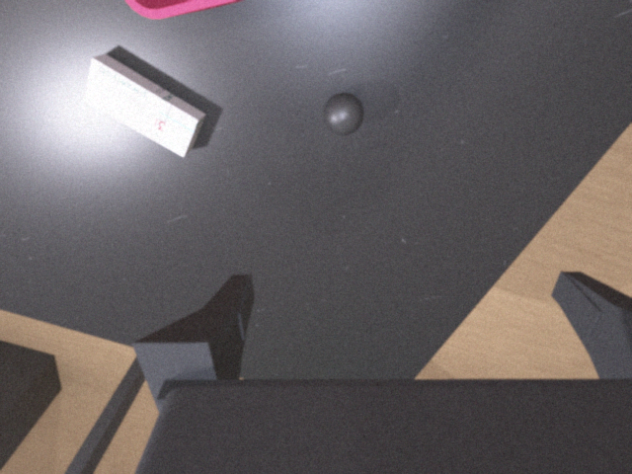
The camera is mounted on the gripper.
- i need the depth for the box at column 142, row 105
(Unit: centimeters) A rough figure will do. Leave out the unit.
= 40
- Along the viewing direction, how far away is the ball at column 343, row 114 (centimeters)? A rough figure will do. Leave out the unit.
= 36
- Estimate how far from the lens the point at column 6, row 428 is. (Unit: centimeters) A rough figure will do. Leave out the unit.
= 182
- Identify whichever of the point at column 214, row 258 and the point at column 303, row 356 lies farther from the camera.
= point at column 303, row 356
- please estimate depth for the point at column 348, row 145
(Unit: centimeters) A rough figure will do. Leave out the unit.
= 42
- Please report the distance between the lens and the point at column 48, row 201. (Unit: centimeters) A rough figure will do. Leave out the unit.
= 53
- What's the range from the camera to the point at column 375, row 235 (centimeters)? A rough figure will do. Leave out the unit.
= 49
- From where this photo was taken, how far away is the point at column 132, row 207 (centimeters)? A rough figure will do. Leave out the unit.
= 51
